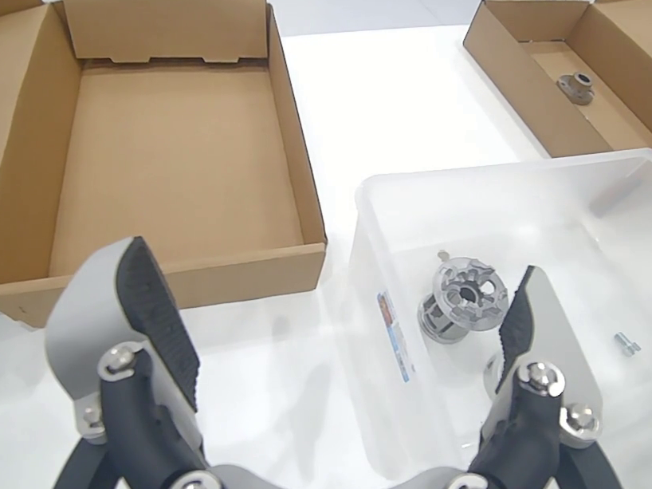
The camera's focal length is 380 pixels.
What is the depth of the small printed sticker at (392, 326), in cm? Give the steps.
Actual size ≈ 5.6 cm
Edge pixels: (381, 292), (410, 380)
Size in pixels = √((410 - 381)² + (380 - 292)²) = 93 px
Depth = focal length · actual size / size in pixels = 380 · 5.6 / 93 = 22.9 cm
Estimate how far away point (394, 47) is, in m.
0.497
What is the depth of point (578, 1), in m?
0.513
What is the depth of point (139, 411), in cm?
7.5
